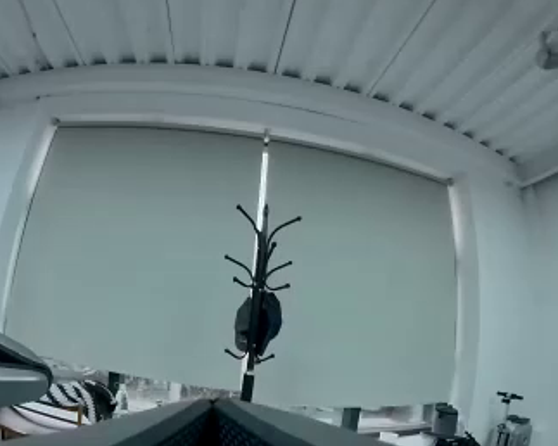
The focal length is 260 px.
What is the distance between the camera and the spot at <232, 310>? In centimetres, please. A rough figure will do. 155 cm
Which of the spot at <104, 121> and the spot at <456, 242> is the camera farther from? the spot at <456, 242>
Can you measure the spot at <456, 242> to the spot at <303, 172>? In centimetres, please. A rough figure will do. 151 cm
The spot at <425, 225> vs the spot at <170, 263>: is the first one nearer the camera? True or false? false
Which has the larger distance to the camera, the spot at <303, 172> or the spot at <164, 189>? the spot at <303, 172>
